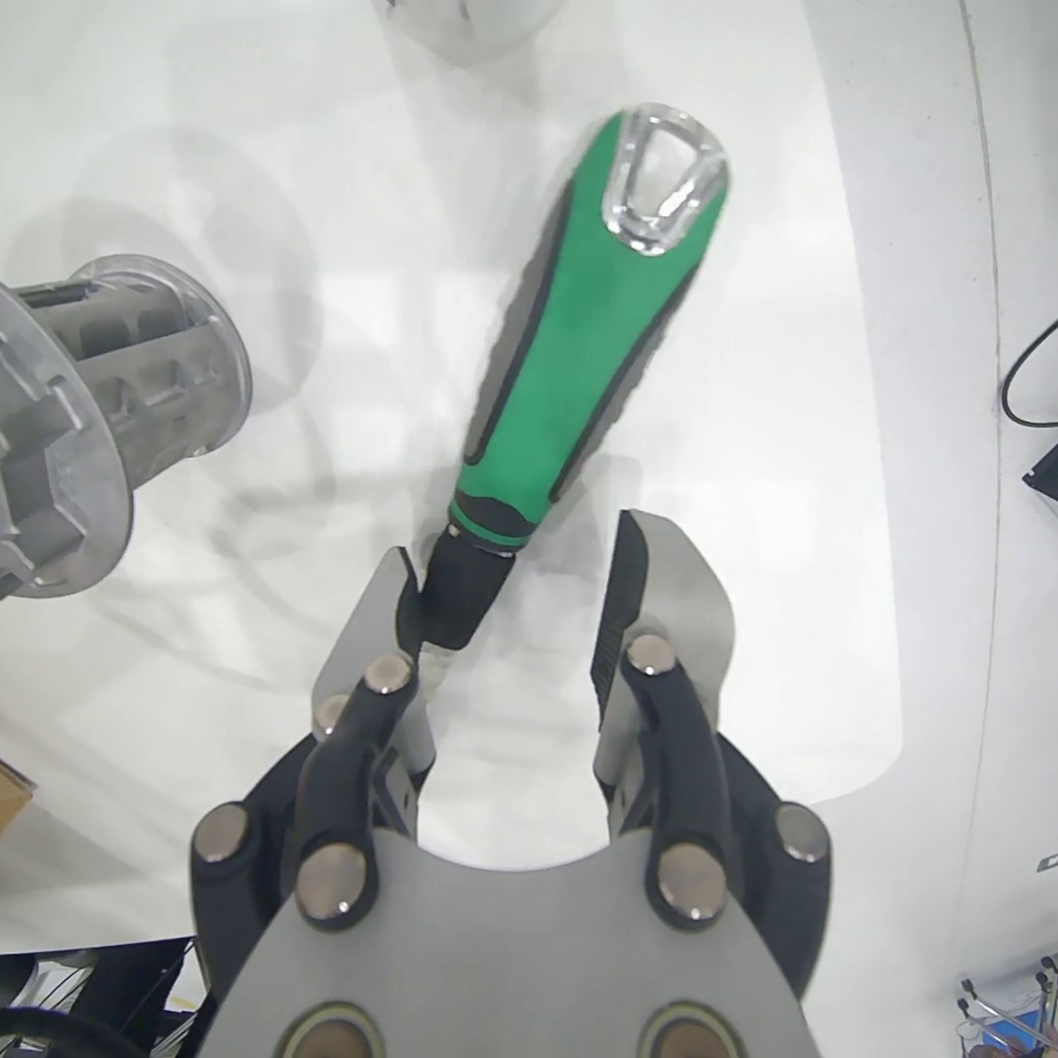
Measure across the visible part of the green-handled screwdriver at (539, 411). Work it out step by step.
Real size ≈ 12.6 cm
Opposite edges: (425, 639), (687, 116)
Size in the image = √((687 - 425)² + (639 - 116)²) = 585 px
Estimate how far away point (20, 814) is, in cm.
22.9
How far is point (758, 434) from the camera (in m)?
0.12
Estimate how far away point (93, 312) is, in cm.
8.2
